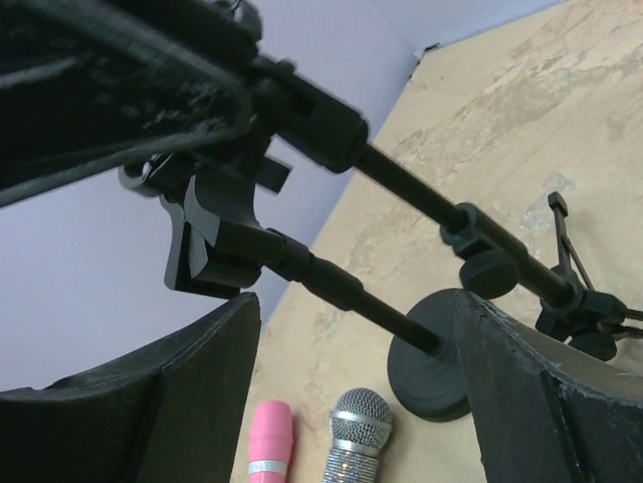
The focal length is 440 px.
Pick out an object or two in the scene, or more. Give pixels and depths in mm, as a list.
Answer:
- empty-looking clip [199,240]: 225 mm

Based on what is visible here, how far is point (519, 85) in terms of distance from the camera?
45.9 cm

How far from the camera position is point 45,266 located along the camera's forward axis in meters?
0.57

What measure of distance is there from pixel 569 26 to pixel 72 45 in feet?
1.67

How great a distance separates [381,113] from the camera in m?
0.75

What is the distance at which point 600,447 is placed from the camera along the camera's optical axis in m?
0.06

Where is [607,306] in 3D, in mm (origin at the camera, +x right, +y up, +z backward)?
(148, -33, -212)

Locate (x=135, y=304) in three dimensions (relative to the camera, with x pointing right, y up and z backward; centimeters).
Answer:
(-25.6, -8.7, -62.3)

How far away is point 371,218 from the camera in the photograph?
1.835ft

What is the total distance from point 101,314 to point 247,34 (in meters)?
0.57

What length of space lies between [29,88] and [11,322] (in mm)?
581

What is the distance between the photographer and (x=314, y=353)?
0.50 metres

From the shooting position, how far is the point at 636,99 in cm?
33.0

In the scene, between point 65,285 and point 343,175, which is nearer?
point 65,285

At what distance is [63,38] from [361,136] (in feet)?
0.27

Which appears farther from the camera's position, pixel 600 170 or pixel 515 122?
pixel 515 122

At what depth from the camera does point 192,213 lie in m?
0.23

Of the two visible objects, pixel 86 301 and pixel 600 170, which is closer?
pixel 600 170
